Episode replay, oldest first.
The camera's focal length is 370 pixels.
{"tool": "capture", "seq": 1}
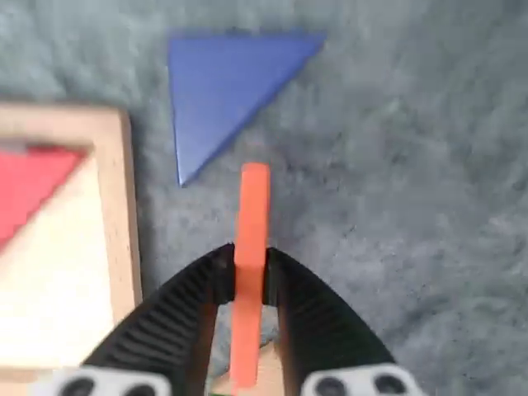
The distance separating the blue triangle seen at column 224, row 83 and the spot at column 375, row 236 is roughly 3.2 inches.
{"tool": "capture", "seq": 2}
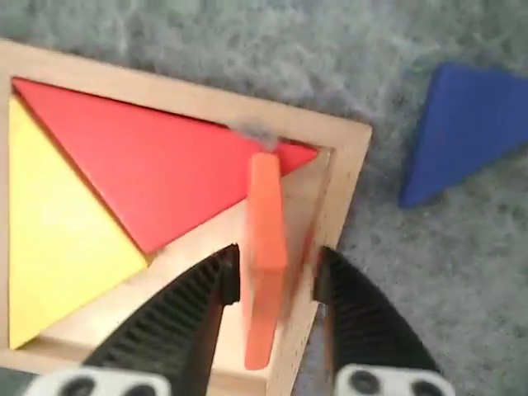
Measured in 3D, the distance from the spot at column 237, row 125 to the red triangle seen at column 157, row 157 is 1.2 inches.
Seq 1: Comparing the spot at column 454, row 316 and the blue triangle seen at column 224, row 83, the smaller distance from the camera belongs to the blue triangle seen at column 224, row 83.
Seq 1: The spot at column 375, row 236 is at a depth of 5.8 inches.
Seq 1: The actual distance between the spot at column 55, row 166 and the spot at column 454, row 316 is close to 6.6 inches.
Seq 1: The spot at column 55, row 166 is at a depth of 5.2 inches.
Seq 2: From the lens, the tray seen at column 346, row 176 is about 5.0 inches away.
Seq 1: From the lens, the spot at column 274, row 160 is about 5.4 inches away.
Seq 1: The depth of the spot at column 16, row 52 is 5.0 inches.
